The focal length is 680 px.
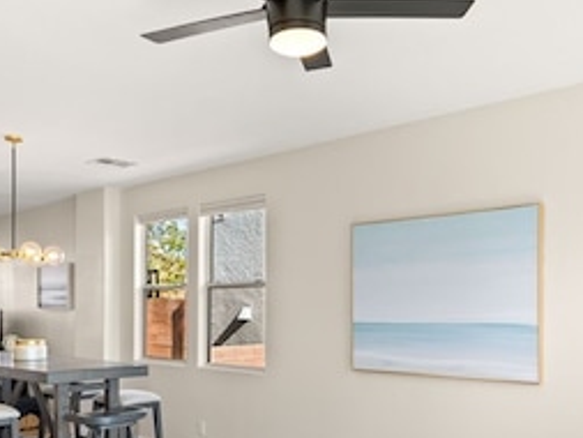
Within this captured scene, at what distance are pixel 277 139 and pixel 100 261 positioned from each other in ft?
9.05

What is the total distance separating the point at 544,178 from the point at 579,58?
68 cm

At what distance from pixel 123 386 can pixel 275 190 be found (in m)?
2.52

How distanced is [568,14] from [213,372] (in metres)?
3.94

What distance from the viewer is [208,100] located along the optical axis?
416cm

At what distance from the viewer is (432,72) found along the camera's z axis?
11.9ft

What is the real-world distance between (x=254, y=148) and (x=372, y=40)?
2089mm

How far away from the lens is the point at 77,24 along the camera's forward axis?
312 cm

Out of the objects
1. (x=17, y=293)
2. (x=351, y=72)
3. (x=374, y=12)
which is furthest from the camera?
(x=17, y=293)

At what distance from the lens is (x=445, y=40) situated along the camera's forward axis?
3237 mm

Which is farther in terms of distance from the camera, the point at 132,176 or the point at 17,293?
the point at 17,293

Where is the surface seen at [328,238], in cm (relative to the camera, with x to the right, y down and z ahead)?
(27, 16, 489)

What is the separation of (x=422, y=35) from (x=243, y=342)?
10.4 feet

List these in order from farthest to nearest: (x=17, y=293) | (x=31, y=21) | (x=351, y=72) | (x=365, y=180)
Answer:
1. (x=17, y=293)
2. (x=365, y=180)
3. (x=351, y=72)
4. (x=31, y=21)

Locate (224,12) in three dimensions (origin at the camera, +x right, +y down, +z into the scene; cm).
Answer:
(-27, -83, 299)

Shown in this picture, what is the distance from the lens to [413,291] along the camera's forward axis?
4.27 m

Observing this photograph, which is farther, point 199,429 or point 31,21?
point 199,429

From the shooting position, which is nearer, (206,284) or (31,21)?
(31,21)

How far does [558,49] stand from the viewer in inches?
129

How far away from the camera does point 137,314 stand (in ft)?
21.8

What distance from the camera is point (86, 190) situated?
7.07 m

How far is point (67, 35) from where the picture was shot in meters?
3.24

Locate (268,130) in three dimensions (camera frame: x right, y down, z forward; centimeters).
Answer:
(-15, -57, 476)
